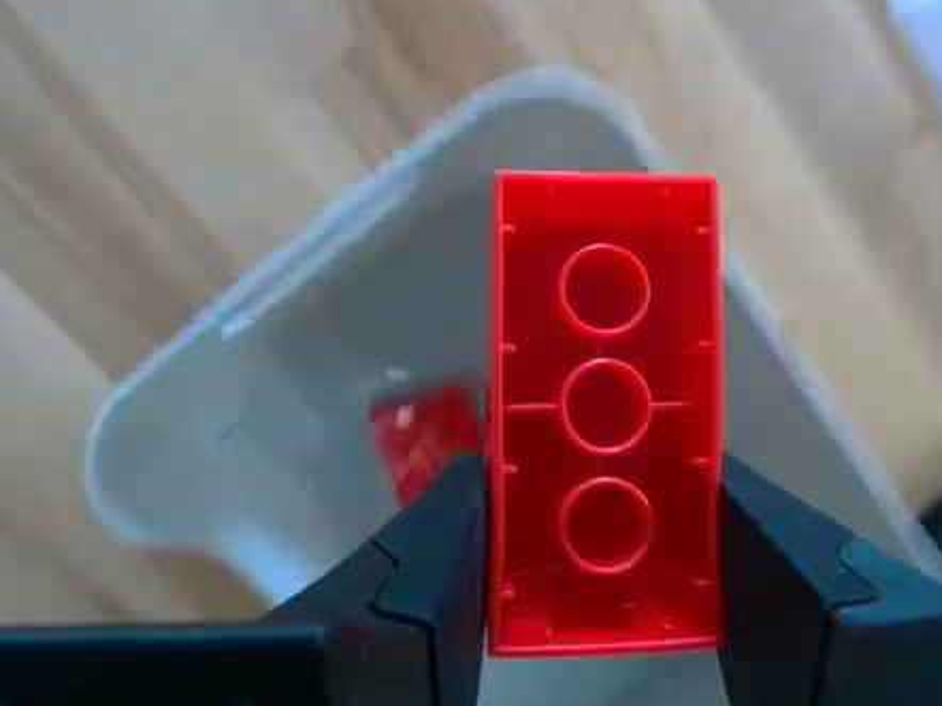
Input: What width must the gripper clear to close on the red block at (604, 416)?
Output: Edge to edge, the red block at (604, 416) spans 0.030 m.
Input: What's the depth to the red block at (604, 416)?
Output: The picture puts the red block at (604, 416) at a depth of 0.092 m.
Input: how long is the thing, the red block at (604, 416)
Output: At full length, the red block at (604, 416) measures close to 0.062 m.
